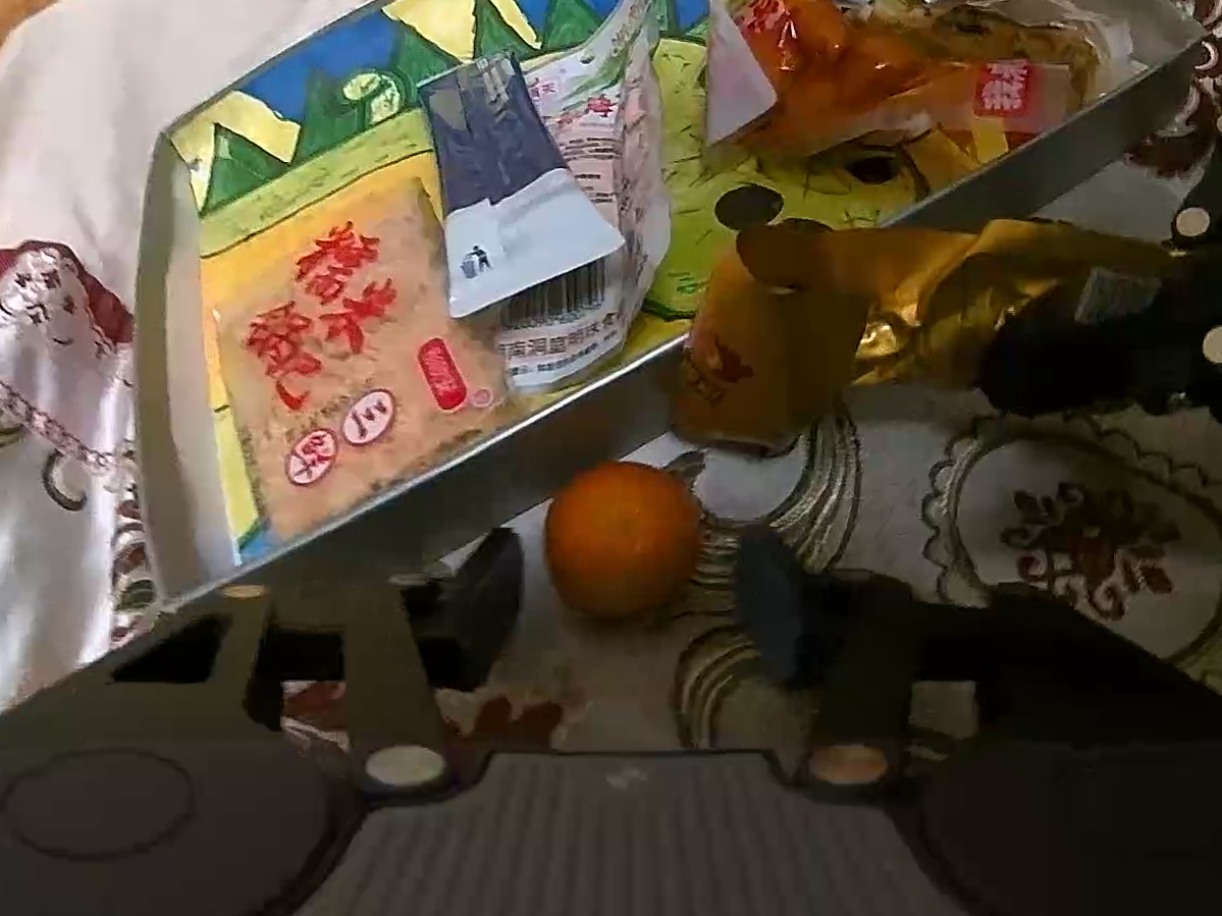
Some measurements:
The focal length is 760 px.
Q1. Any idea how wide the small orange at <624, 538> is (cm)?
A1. 3.3 centimetres.

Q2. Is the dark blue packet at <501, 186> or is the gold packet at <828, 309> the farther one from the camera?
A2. The dark blue packet.

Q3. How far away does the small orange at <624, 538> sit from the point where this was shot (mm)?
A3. 149 millimetres.

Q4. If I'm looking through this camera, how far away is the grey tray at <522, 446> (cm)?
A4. 15.7 centimetres.

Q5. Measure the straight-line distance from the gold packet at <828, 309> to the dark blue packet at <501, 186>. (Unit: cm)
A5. 10.9 centimetres.

